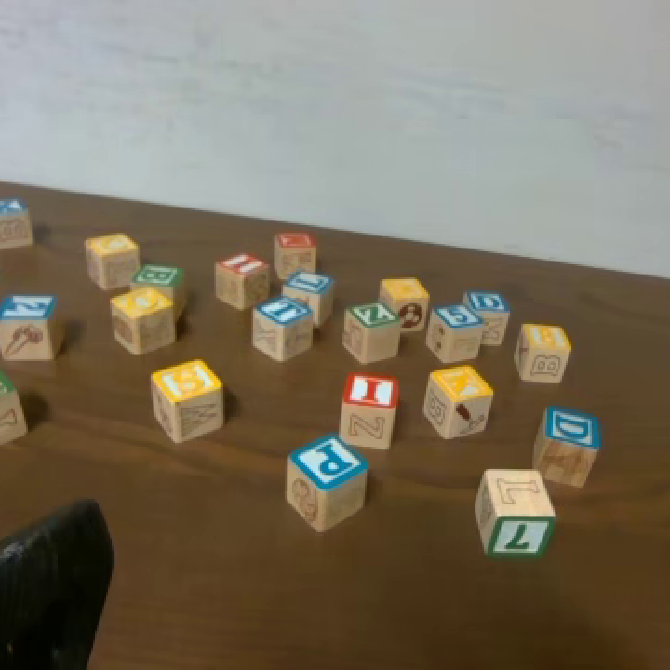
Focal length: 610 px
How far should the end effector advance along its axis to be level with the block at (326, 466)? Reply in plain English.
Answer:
167 millimeters ahead.
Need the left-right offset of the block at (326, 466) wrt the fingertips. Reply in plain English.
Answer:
41 millimeters left.
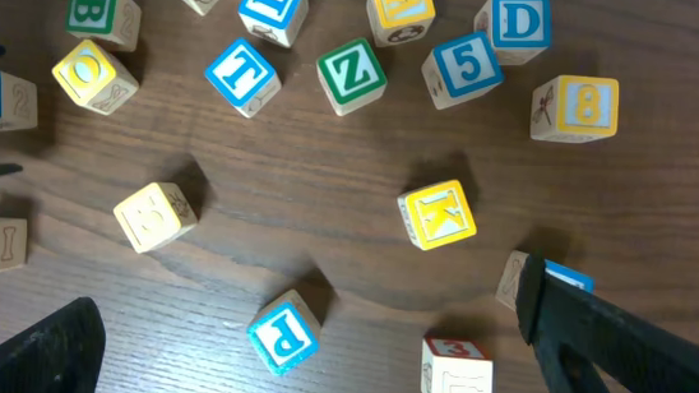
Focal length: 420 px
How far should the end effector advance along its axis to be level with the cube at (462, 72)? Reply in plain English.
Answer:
150 millimeters ahead.
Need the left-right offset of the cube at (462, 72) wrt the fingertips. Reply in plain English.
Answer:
85 millimeters right.
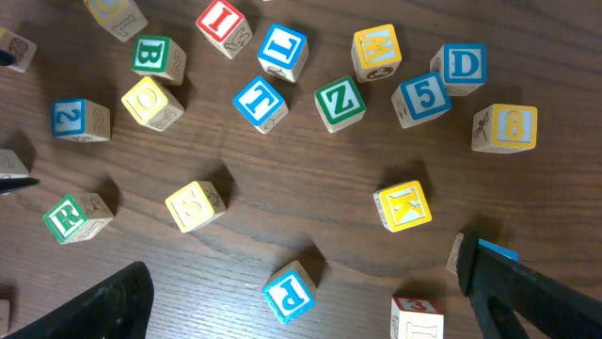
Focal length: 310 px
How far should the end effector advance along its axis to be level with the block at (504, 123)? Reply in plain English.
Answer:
137 millimeters ahead.
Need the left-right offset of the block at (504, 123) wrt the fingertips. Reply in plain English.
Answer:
146 millimeters right.
